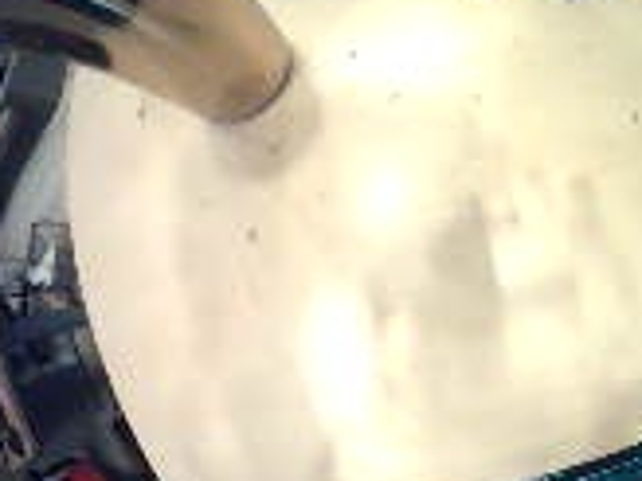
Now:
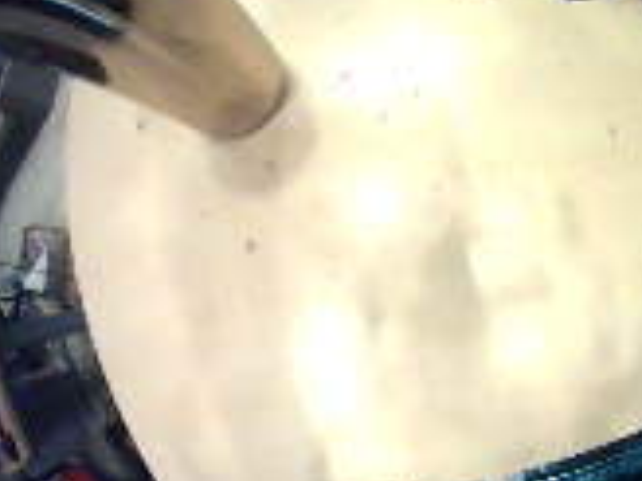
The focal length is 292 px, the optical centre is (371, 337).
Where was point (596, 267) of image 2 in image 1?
[617, 261]
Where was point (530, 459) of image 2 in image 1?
[546, 463]
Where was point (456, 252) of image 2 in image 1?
[466, 245]
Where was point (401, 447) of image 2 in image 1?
[410, 449]
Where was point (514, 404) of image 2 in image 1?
[530, 405]
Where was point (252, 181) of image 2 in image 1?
[255, 169]
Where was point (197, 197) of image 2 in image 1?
[199, 188]
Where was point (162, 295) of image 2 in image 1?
[163, 289]
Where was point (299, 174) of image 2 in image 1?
[304, 161]
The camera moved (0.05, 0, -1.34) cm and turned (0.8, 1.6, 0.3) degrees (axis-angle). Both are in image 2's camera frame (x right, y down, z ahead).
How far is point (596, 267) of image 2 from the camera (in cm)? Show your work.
Match in image 1: (617, 261)
Lens distortion: too large to triangulate
Depth ≈ 21.0 cm
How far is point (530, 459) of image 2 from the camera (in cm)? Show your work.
Match in image 1: (546, 463)
Lens distortion: too large to triangulate
Depth ≈ 25.8 cm
